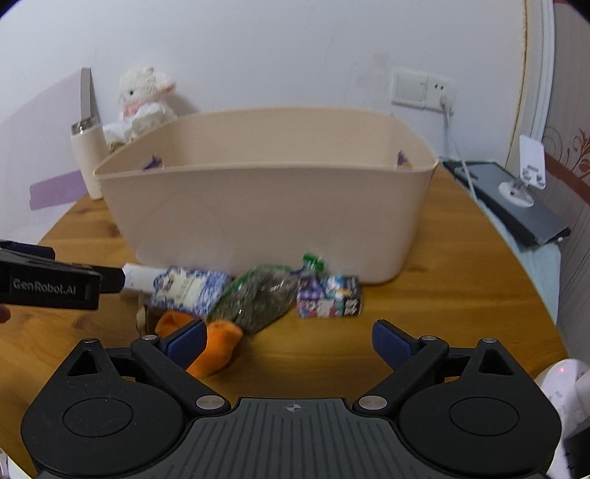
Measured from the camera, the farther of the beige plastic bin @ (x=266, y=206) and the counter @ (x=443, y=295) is the counter.
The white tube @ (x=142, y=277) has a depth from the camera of 24 centimeters.
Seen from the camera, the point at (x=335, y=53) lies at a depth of 49 centimeters.
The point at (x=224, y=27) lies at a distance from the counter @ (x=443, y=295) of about 67 centimeters.
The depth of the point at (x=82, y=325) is 21 centimeters.
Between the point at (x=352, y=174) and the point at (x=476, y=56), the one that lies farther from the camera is the point at (x=476, y=56).
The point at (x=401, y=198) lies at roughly 17 centimeters from the camera.
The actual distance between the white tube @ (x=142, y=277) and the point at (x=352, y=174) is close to 21 centimeters.
